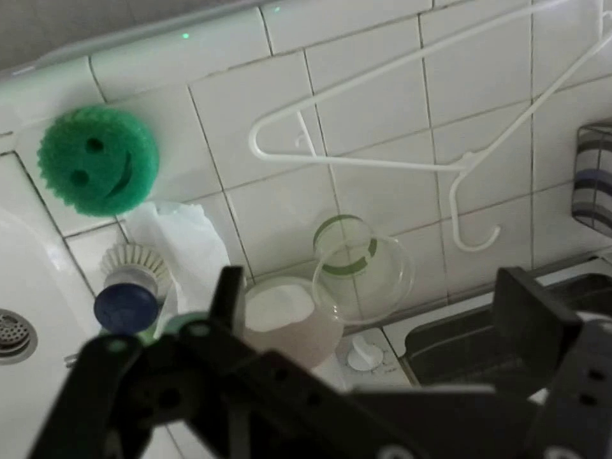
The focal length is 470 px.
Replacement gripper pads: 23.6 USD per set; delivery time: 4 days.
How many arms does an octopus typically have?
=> Eight
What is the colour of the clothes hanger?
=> White
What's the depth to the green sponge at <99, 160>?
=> Roughly 40.3 cm.
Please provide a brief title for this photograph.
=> Household Items Beside a Sink
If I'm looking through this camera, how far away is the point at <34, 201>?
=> Roughly 44.5 cm.
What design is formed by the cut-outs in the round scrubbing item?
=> A smiley face
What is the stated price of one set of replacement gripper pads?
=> 23.6 USD
